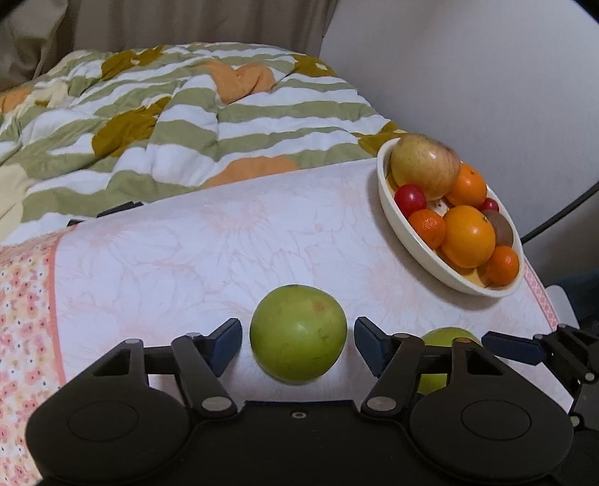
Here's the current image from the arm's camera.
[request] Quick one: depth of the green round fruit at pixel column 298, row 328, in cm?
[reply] 12.9 cm
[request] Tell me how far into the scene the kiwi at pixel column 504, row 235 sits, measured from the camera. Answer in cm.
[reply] 23.5 cm
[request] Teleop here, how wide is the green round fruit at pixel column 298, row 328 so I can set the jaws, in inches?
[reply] 1.9 in
